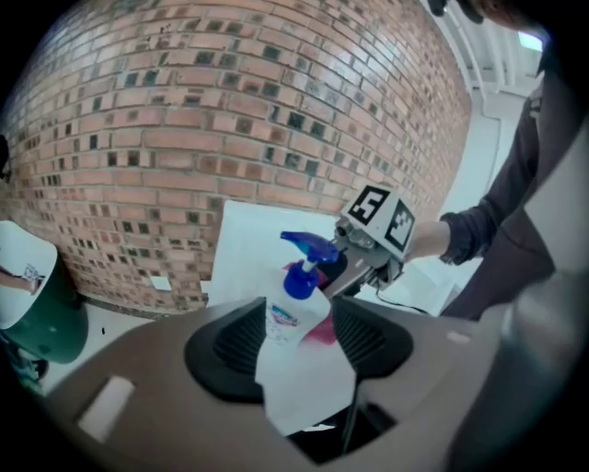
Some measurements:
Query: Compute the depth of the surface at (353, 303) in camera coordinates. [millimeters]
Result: 74 millimeters
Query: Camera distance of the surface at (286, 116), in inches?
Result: 13.4 inches
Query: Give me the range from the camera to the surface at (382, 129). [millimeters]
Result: 451 millimeters
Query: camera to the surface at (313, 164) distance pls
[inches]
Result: 17.8 inches
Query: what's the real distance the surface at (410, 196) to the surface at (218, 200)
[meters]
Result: 1.094 meters
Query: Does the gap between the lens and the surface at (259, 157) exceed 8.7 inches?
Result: Yes
